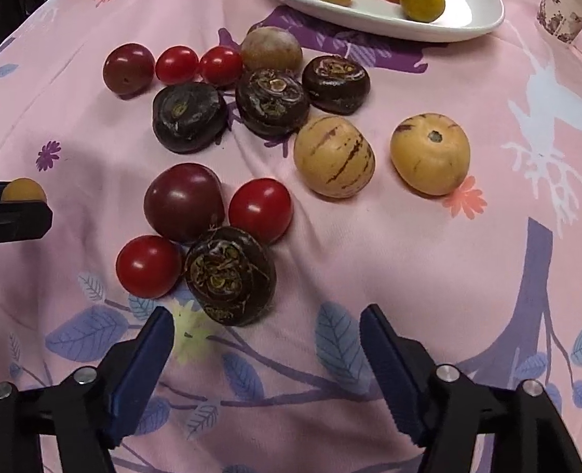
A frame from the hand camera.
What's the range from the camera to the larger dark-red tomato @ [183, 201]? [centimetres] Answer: About 13.5 centimetres.
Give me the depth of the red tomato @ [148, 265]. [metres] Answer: The camera is 0.135 metres from the red tomato @ [148, 265].
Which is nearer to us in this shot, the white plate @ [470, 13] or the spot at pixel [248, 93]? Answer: the spot at pixel [248, 93]
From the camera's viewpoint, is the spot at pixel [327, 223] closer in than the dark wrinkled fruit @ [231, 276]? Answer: nope
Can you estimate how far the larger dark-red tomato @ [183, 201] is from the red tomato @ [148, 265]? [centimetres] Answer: Roughly 3.4 centimetres.
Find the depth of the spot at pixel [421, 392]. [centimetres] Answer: Maybe 6.9 centimetres.
